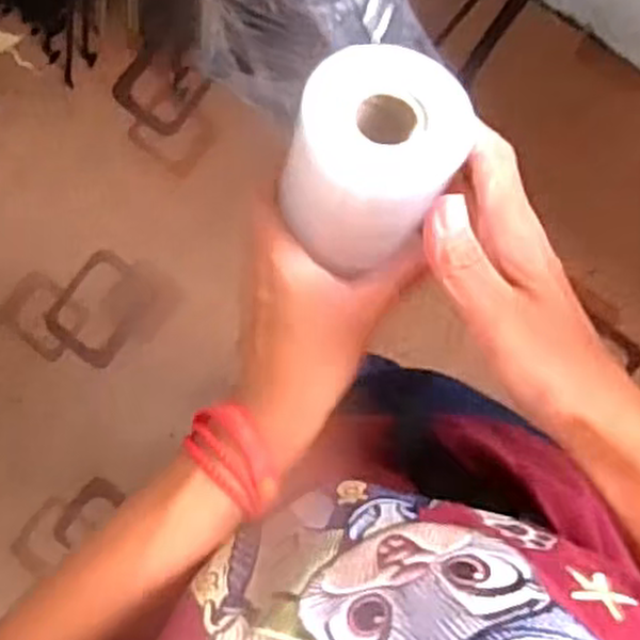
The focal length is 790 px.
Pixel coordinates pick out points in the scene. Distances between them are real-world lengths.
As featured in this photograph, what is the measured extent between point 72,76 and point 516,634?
129.6 centimetres

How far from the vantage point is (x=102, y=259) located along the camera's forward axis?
133.7 cm

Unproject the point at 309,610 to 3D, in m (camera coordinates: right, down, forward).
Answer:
(-0.005, 0.104, 0.289)

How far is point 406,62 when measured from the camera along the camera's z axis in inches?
12.49

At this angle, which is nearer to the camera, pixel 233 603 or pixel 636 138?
pixel 233 603

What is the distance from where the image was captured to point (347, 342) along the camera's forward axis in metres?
0.374

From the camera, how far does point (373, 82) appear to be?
0.317 m

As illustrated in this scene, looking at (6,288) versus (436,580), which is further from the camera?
(6,288)

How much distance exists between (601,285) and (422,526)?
3.836ft

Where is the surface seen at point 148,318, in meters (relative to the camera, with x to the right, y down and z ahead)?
(-0.308, -0.004, 1.365)

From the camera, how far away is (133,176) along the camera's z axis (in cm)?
135.7

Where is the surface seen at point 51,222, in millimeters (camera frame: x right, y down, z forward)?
(-476, -173, 1328)

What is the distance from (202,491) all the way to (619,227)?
1189 millimetres

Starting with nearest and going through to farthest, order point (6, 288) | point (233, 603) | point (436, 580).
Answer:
point (436, 580) < point (233, 603) < point (6, 288)

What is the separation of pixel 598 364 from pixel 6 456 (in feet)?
3.985

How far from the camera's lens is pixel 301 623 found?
285 mm

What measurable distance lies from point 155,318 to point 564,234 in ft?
2.353

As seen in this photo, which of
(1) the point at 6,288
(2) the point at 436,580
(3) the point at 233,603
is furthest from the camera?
(1) the point at 6,288

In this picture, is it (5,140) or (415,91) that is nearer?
(415,91)

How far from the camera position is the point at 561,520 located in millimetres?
425

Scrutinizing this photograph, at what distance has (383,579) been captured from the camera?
289mm

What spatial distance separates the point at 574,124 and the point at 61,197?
0.889 m

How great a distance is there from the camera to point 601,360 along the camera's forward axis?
0.317 metres
